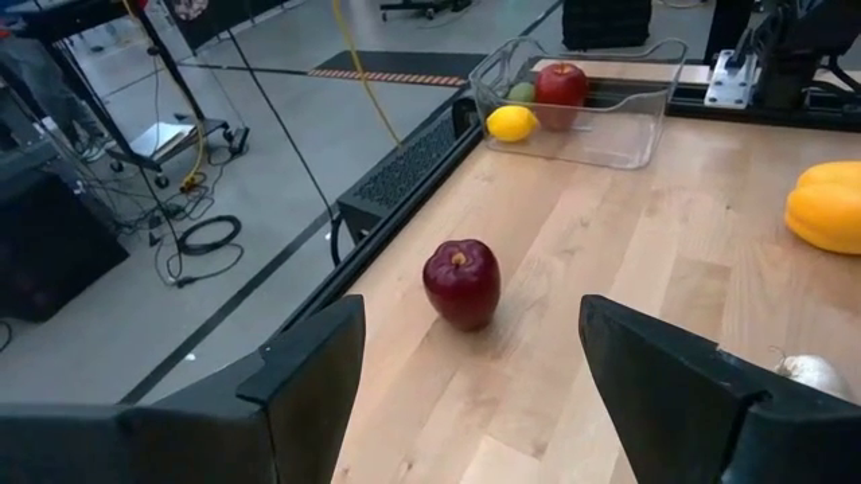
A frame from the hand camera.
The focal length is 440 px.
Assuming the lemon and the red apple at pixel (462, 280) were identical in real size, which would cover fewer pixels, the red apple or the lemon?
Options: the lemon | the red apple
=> the lemon
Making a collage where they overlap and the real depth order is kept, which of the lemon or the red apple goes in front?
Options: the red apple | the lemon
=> the red apple
